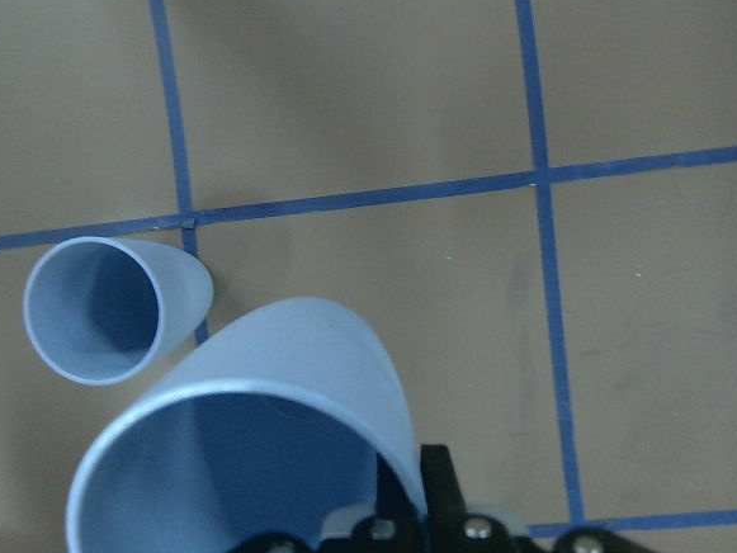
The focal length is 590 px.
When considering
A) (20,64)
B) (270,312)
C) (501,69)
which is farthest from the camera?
(20,64)

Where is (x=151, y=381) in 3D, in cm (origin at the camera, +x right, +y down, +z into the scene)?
(-15.6, 7.5, 42.5)

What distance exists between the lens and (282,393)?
12.5cm

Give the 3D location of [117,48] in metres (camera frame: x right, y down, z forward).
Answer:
(-0.173, -0.157, 0.405)

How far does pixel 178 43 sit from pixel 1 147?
149 mm

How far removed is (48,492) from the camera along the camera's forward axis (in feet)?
1.445

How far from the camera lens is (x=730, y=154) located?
1.229 feet

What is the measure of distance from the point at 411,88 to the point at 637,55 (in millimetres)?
145

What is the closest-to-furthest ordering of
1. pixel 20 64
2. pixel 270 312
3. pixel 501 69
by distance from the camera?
pixel 270 312 < pixel 501 69 < pixel 20 64

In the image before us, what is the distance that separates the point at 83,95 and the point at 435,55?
24.5cm

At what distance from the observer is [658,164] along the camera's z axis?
0.379 meters

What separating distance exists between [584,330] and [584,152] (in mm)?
117

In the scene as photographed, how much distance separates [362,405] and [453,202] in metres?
0.273

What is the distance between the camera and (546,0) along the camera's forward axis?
0.377 meters

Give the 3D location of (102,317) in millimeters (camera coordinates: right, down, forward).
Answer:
(-167, 26, 371)

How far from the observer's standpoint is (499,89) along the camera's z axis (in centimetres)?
38.4

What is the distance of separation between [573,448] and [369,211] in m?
0.212

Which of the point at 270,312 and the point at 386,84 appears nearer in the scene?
the point at 270,312

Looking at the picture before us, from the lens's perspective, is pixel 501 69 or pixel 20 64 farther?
pixel 20 64

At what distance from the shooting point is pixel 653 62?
0.374m

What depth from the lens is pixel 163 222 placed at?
0.414 metres

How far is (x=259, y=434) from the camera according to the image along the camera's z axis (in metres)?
0.215

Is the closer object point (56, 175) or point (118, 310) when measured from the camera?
point (118, 310)
